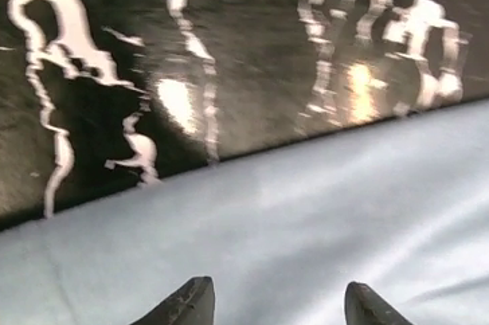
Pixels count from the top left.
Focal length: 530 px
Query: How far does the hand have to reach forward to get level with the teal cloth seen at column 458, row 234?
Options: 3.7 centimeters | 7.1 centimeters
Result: 7.1 centimeters
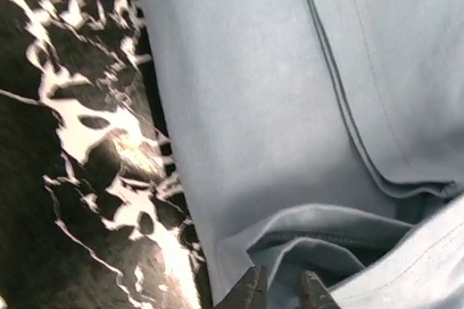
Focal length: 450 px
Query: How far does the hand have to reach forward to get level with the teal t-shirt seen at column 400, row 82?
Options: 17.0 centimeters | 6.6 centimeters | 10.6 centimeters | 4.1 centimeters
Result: 10.6 centimeters
